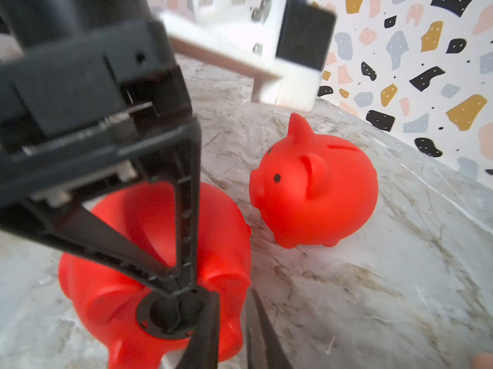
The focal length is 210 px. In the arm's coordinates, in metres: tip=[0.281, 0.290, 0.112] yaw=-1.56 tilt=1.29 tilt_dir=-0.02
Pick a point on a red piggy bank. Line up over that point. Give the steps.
Red piggy bank: at (314, 178)
Spot straight below the gripper: (225, 333)
Offset right in the image ≈ 0.058 m
Offset up in the image ≈ 0.078 m
Image right, in the arm's axes = (cos(yaw), sin(yaw)) = (cos(-1.56), sin(-1.56)) = (0.011, -1.000)
Image up, in the arm's axes = (-sin(yaw), cos(yaw)) = (1.000, 0.011)
Move = offset right · image right + offset up · image up = 0.058 · (0.011, -1.000) + 0.078 · (1.000, 0.011) = (0.079, -0.057) m
Target = tip + move = (0.281, 0.290) + (0.079, -0.057) = (0.360, 0.233) m
Length of the move = √(0.079² + (-0.057)²) = 0.097 m
Lined up to begin with (within 0.02 m)? 0.097 ≥ 0.02, so no
